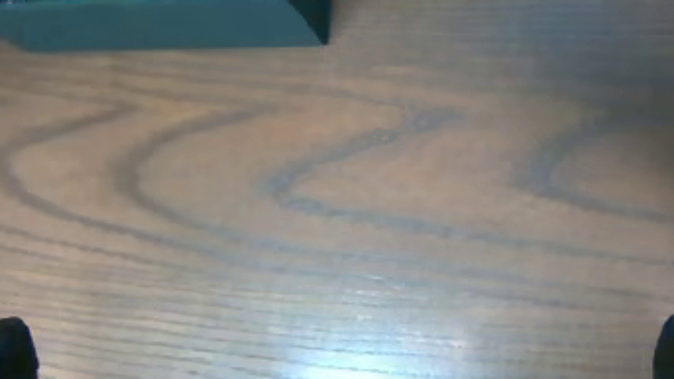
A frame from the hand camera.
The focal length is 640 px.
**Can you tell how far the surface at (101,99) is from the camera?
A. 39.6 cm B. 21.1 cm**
A

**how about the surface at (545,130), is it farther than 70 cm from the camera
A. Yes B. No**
B

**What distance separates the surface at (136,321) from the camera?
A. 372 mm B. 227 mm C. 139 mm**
A

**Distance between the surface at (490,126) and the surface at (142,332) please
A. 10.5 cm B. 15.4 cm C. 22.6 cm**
C

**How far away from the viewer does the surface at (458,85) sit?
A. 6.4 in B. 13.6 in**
B

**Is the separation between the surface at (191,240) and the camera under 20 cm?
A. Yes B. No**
B

